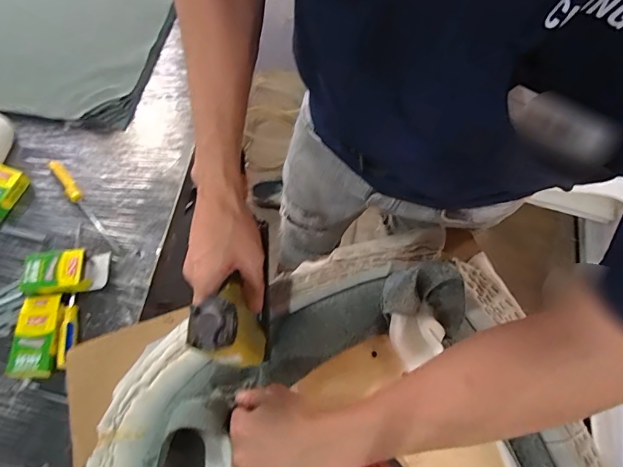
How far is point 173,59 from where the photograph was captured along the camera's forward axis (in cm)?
107.3

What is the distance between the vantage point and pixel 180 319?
1.900 feet

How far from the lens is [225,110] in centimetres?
37.8

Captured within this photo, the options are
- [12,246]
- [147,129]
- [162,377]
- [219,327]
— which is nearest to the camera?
[219,327]

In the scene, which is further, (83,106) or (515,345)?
(83,106)

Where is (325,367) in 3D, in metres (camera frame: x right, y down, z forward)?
(0.017, 0.156, 0.489)

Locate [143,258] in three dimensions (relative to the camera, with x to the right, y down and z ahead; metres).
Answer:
(-0.350, 0.052, 0.872)

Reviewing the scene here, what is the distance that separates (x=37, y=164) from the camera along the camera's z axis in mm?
973

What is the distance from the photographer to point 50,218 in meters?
0.927

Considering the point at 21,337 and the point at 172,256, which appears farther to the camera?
the point at 172,256

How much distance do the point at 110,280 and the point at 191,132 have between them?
388mm

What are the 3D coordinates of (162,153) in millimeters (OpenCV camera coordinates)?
(-350, -188, 984)

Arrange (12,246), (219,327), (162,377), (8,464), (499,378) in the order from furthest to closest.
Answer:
(12,246), (8,464), (162,377), (219,327), (499,378)

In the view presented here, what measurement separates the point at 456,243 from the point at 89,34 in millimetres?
1301

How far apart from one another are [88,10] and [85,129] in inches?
21.61

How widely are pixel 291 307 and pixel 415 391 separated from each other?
216mm

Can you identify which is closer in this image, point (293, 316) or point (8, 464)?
point (293, 316)

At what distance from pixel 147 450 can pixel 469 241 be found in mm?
481

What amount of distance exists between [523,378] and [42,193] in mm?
1026

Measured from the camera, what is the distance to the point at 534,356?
0.883 feet

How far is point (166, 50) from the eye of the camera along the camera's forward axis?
108.6 cm

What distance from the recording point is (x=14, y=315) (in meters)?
0.825

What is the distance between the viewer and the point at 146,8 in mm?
1335
